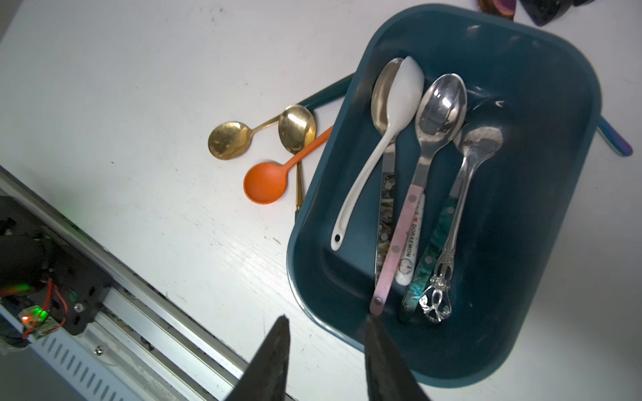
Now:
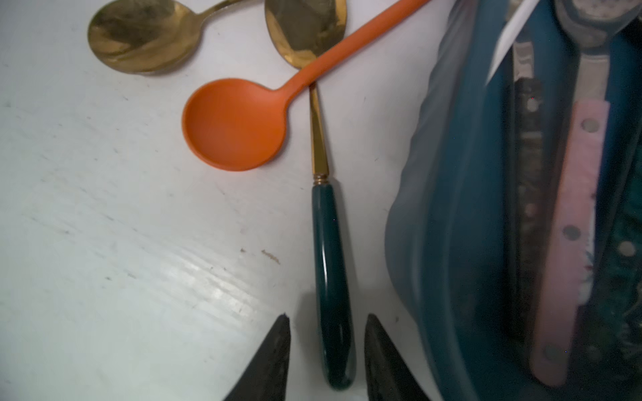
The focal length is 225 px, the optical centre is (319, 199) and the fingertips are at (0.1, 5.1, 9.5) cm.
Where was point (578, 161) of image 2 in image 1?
[404, 215]
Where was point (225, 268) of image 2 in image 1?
[257, 244]
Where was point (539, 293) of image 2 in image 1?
[379, 275]
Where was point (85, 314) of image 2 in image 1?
[202, 258]
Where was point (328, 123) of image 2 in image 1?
[305, 180]
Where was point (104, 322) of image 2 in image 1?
[209, 262]
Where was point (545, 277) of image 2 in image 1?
[382, 268]
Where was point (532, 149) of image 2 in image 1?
[387, 207]
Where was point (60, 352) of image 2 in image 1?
[193, 272]
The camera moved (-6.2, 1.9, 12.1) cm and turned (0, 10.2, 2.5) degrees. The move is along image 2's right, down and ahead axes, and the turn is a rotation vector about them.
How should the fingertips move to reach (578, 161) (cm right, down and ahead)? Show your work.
Match in image 1: (404, 215)
Lens distortion: small
Corrected for the turn = (404, 215) rotated by (0, -10.2, -2.5) degrees = (361, 212)
Disparity in x = 361 − 578 = -217 px
Pixels from centre = 361 − 319 = 42 px
Depth = (focal length × move right − pixels from centre × move ahead) / disparity = (225 × (-6.2) − 42 × 12.1) / (-217) = (-1395 − 508.2) / (-217) = -1903.2 / (-217) = 8.8 cm
Right of the camera = (x − centre x) × depth / focal length = (578 − 319) × 8.8 / 225 = 10.1 cm
Down from the camera = (y − centre y) × depth / focal length = (161 − 199) × 8.8 / 225 = -1.5 cm
Offset = (right, down, depth) − fingertips = (10.1, -1.5, 8.8) − (0.1, 5.1, 9.5) = (10.0, -6.6, -0.7) cm
Is that point where the fingertips would close? no
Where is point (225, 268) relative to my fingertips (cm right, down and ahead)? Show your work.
Match in image 1: (257, 244)
Lens distortion: small, but non-square pixels can throw off triangulation
Estimated depth ≈ 10.7 cm
Right of the camera ≈ -4.5 cm
Down from the camera ≈ 3.0 cm
Offset = (right, down, depth) − fingertips = (-4.5, 3.0, 10.7) − (0.1, 5.1, 9.5) = (-4.6, -2.1, 1.2) cm
Is that point where the fingertips would close? no
